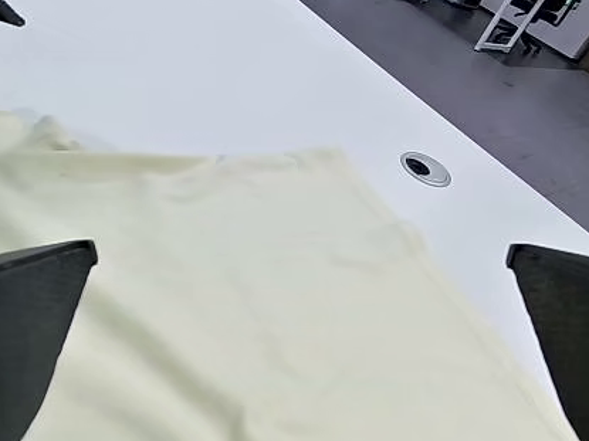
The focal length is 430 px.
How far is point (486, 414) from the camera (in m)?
0.26
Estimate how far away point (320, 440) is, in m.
0.21
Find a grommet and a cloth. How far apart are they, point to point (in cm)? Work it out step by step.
Grommet: pixel (422, 166), depth: about 46.2 cm
Cloth: pixel (273, 377), depth: about 23.1 cm
Difference across the image: about 20.4 cm
Depth difference = 46.2 - 23.1 = 23.1 cm
Distance = sqrt(difference across the image^2 + depth difference^2) = sqrt(20.4^2 + 23.1^2) = 30.8 cm
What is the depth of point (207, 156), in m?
0.35
